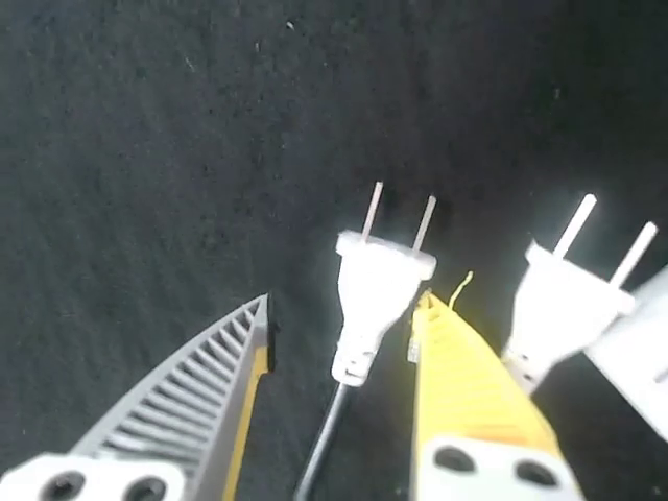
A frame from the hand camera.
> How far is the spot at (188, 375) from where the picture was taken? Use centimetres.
around 9.5 cm
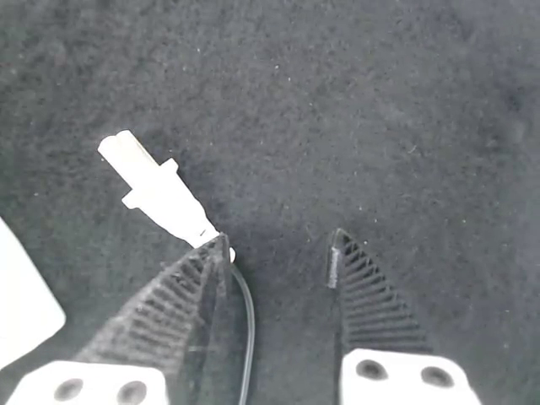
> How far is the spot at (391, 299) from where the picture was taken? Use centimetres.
around 9.7 cm
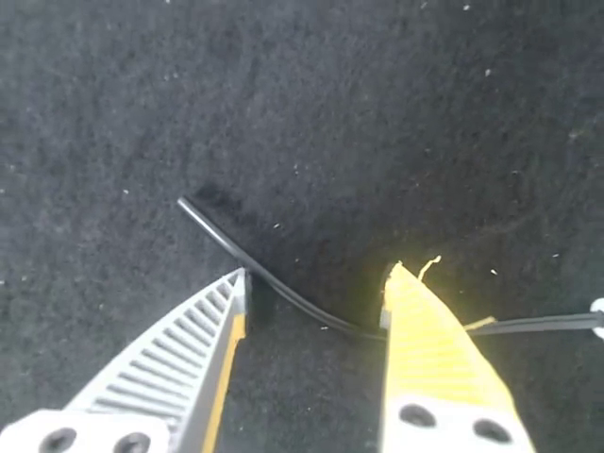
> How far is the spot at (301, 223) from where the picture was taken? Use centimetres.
around 12.3 cm
